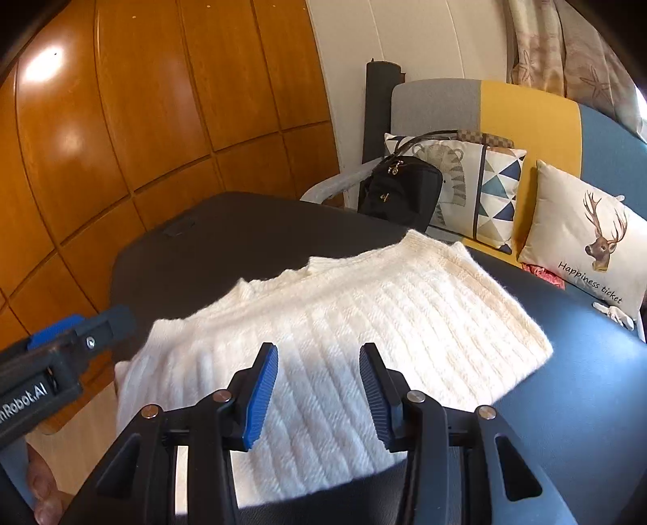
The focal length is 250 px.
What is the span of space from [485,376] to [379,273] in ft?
0.545

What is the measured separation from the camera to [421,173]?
23.60 inches

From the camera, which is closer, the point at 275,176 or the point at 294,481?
the point at 294,481

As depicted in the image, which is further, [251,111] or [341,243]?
[251,111]

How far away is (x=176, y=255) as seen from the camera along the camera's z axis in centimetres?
53.3

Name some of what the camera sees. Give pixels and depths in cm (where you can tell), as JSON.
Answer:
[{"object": "deer", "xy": [596, 246]}, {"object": "dark table", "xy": [227, 238], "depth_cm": 53.5}, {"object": "sofa", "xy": [526, 109]}, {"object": "cream knitted sweater", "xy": [364, 315], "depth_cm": 23.2}, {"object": "black bag", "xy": [400, 190], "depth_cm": 67.8}]

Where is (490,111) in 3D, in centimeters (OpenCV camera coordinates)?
(55.5, -55.1, 51.1)

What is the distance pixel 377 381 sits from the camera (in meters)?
0.086

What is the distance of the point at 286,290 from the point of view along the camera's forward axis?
30.3 cm

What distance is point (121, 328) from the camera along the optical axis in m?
0.103

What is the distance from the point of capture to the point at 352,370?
0.193 metres

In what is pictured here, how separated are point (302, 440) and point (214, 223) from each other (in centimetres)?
62.6

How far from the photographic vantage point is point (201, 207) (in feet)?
2.683

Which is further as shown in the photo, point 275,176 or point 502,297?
point 275,176

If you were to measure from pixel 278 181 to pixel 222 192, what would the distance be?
1.039 feet

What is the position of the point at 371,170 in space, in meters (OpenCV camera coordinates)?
(0.192, -0.407, 0.823)

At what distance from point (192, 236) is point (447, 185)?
29.58 inches

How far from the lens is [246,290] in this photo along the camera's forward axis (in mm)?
321
